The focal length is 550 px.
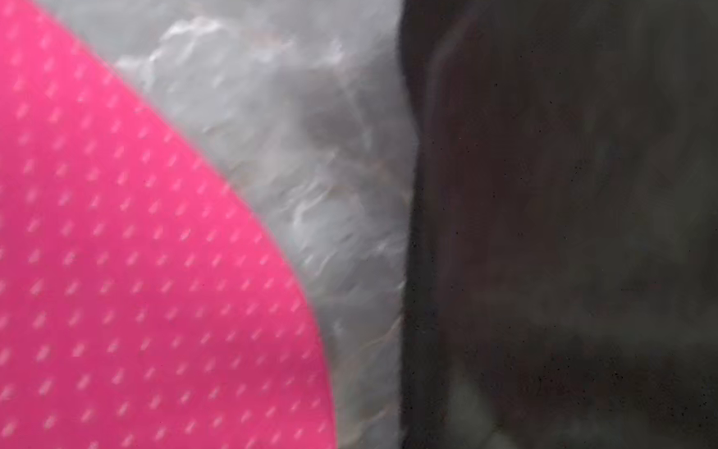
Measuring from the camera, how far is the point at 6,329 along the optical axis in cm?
9.4

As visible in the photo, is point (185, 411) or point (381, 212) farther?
point (381, 212)

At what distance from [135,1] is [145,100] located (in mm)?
18

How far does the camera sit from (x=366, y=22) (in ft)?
0.420

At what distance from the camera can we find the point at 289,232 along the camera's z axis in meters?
0.116

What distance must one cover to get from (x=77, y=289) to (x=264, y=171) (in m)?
0.038

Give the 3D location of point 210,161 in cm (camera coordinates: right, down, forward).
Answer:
(-2.8, -1.1, 11.4)

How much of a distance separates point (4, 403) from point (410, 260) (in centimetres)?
7.2

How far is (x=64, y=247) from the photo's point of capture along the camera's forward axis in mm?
98

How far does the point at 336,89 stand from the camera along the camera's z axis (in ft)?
0.406

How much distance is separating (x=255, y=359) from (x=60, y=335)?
3.0 centimetres

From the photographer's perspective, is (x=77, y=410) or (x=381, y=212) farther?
(x=381, y=212)

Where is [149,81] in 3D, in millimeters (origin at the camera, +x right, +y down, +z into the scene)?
(-38, -25, 113)

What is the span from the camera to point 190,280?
0.340 feet

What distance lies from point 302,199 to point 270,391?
0.036 metres

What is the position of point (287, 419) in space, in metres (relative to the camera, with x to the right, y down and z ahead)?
(-0.012, 0.034, 0.104)

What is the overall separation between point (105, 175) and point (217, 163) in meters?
0.020

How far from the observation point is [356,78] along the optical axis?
125 mm

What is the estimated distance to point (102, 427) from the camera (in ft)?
0.315

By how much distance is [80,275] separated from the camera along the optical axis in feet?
0.321
